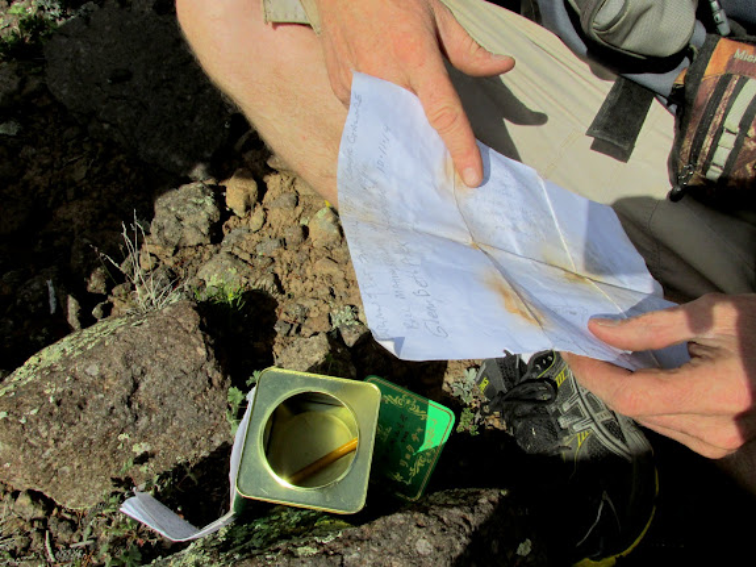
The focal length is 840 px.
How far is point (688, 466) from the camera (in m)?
0.670
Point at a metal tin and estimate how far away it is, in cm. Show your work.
Position in the image: (309, 438)
Endpoints: (279, 503), (339, 378)
Span in the image = sqrt((339 - 279)**2 + (503 - 378)**2) = 139 px
Real span ~ 9.1 cm
Distance = focal length * real span / span in the image = 840 * 9.1 / 139 = 55.0 cm
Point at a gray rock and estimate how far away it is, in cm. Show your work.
Position in the image: (184, 216)
Endpoints: (151, 240), (213, 194)
Span in the image = sqrt((213 - 151)**2 + (240 - 194)**2) = 77 px
Real span ~ 7.1 cm
Distance = focal length * real span / span in the image = 840 * 7.1 / 77 = 77.5 cm
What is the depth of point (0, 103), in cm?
81.0
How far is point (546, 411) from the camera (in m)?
0.665
